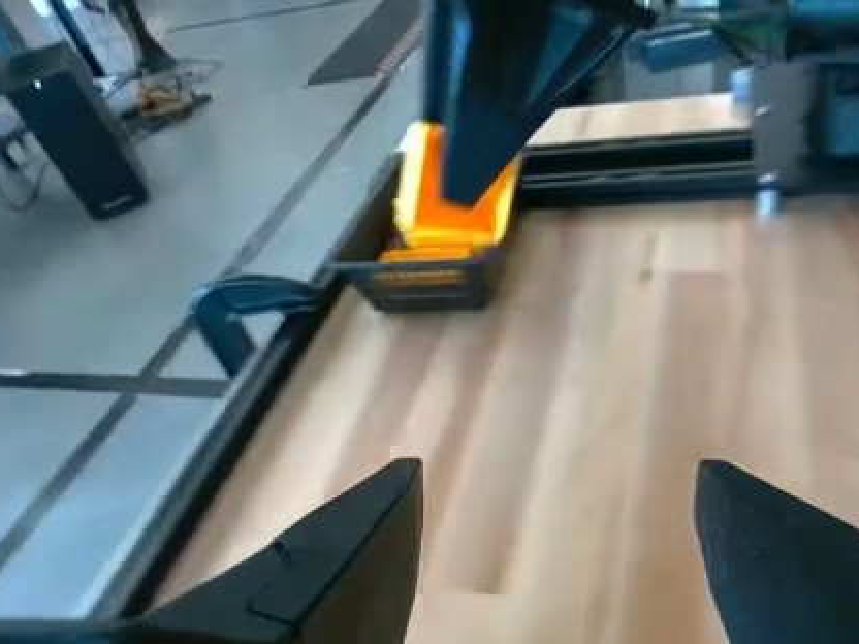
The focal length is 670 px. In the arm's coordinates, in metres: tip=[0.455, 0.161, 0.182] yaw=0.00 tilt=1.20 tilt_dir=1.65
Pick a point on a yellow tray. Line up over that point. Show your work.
Yellow tray: at (434, 254)
Going straight down, the gripper lands: below the picture
Error right in the picture ≈ -0.095 m
Error up in the picture ≈ 0.336 m
Picture right, in the arm's axes = (cos(yaw), sin(yaw)) = (cos(0.00), sin(0.00)) = (1.000, 0.000)
Picture up, in the arm's axes = (-sin(yaw), cos(yaw)) = (0.000, 1.000)
Move = error right * picture right + error up * picture up = -0.095 * (1.000, 0.000) + 0.336 * (0.000, 1.000) = (-0.095, 0.336) m
Target = tip + move = (0.455, 0.161) + (-0.095, 0.336) = (0.360, 0.497) m
Length of the move = sqrt((-0.095)^2 + 0.336^2) = 0.349 m
Lined up already (within 0.02 m)? 0.349 >= 0.02, so no
